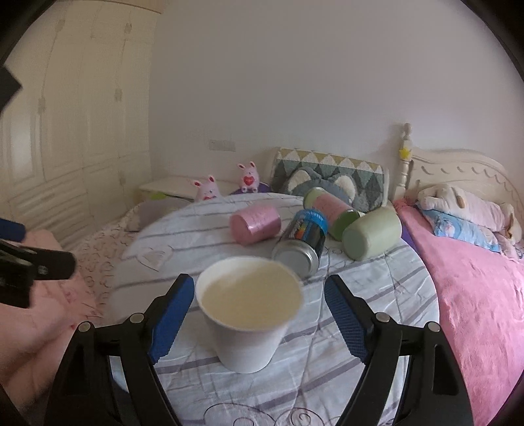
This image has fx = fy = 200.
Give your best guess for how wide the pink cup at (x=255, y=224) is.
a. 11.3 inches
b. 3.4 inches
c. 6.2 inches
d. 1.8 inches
b. 3.4 inches
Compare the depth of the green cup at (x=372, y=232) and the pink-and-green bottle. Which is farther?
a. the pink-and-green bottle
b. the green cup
a. the pink-and-green bottle
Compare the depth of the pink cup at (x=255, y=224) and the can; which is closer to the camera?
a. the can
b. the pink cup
a. the can
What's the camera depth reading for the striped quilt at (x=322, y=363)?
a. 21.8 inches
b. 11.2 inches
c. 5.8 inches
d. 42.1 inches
c. 5.8 inches
